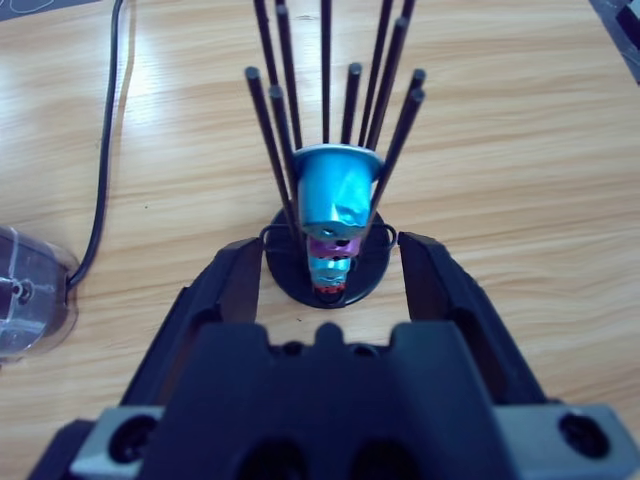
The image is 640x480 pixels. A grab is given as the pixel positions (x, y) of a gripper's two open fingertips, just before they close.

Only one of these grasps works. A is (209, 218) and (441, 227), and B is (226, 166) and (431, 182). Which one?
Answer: B

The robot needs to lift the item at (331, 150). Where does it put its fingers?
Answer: [[236, 176], [437, 152]]

